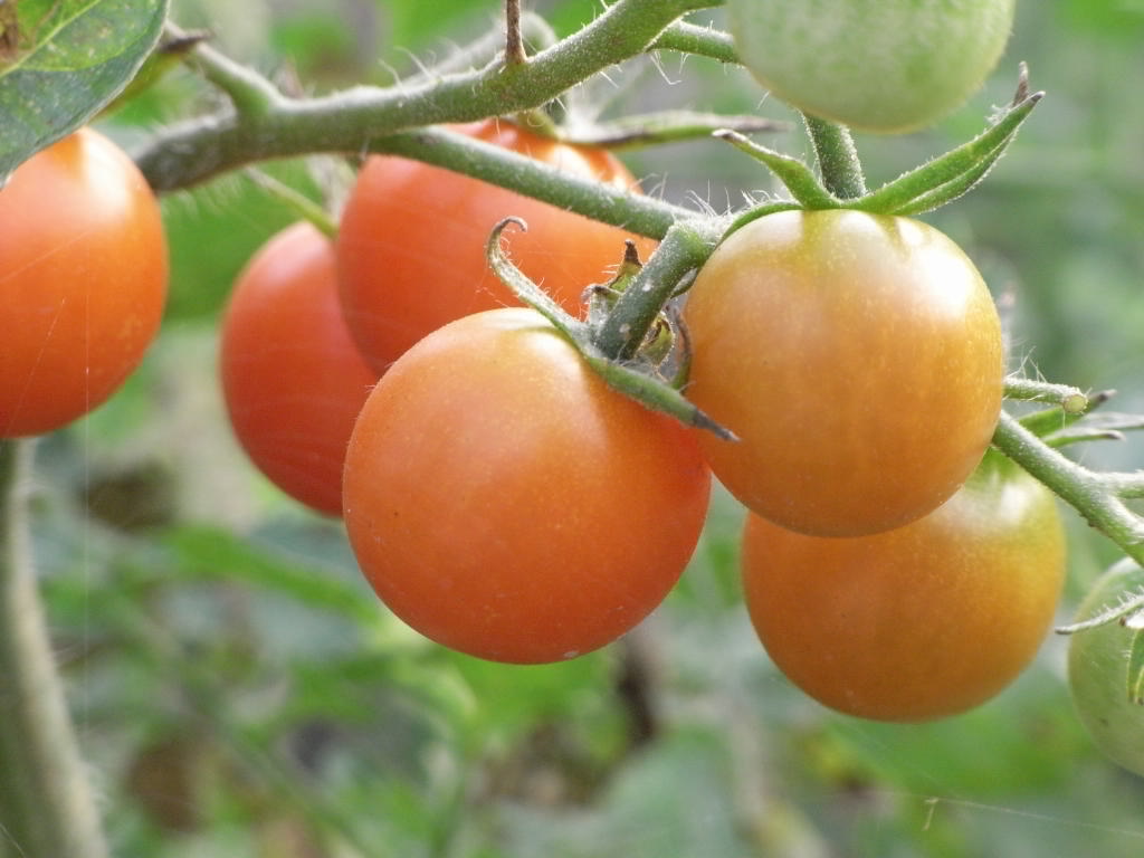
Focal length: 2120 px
Find the distance between the tomato calyx at pixel x=634, y=339 and the camera.
Answer:
Close to 0.176 metres.
What is the longest dimension of the tomato calyx at pixel x=634, y=339?
Answer:
It's 0.027 metres long.
open gripper how much for the tomato at pixel x=518, y=493?
Answer:
That'd be about 0.029 metres.
Say how far the tomato calyx at pixel x=634, y=339 is from the tomato at pixel x=518, y=493.
Answer:
The distance is about 0.017 metres.
